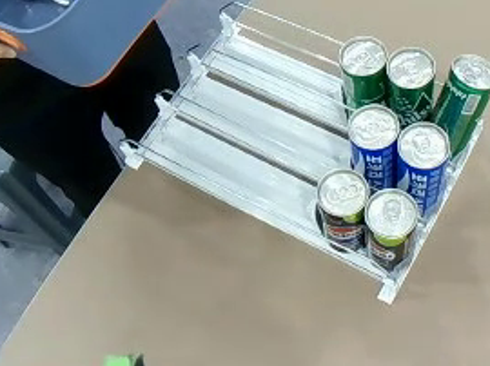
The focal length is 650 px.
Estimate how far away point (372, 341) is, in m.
0.690
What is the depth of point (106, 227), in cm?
77.6
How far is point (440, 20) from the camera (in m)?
0.872
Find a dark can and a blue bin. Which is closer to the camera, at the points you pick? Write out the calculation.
Dark can: at (391, 211), depth ≈ 62.2 cm
Blue bin: at (77, 42), depth ≈ 54.7 cm
Compare the depths: 54.7 < 62.2
Closer to the camera: blue bin
